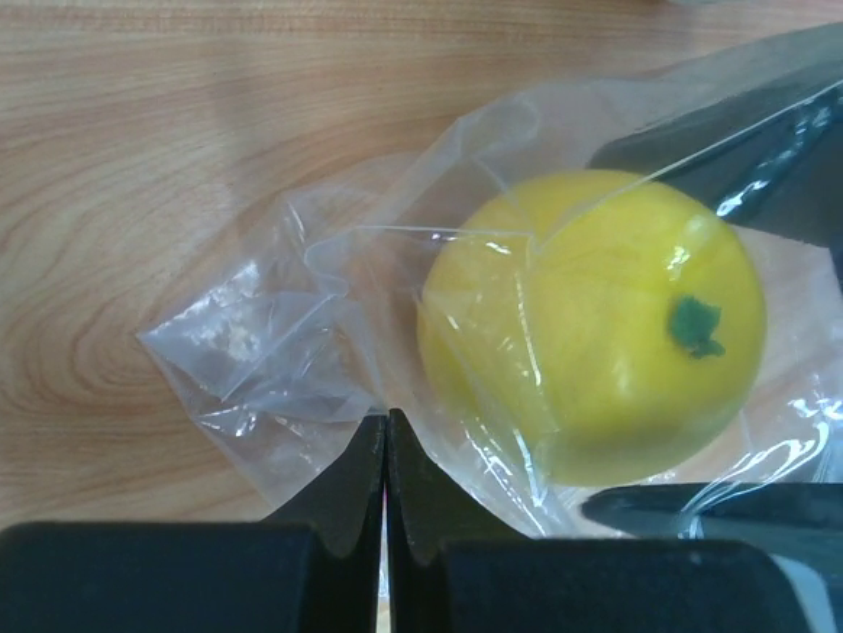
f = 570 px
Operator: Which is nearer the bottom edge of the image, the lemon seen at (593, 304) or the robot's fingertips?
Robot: the robot's fingertips
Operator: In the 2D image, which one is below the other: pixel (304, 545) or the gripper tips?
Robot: pixel (304, 545)
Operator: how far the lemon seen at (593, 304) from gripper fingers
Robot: roughly 62mm
